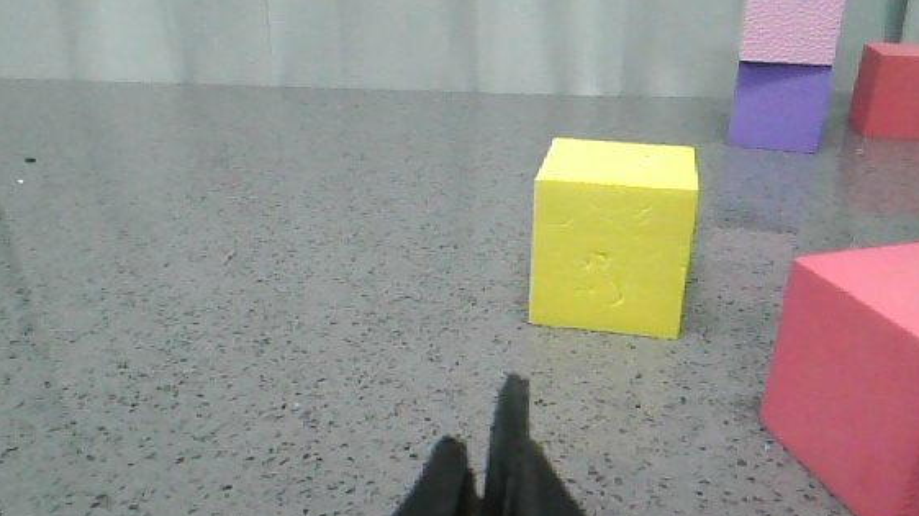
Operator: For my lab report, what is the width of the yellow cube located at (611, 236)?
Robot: 2.4 inches
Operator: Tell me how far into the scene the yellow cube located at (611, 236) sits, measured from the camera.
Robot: 11.9 inches
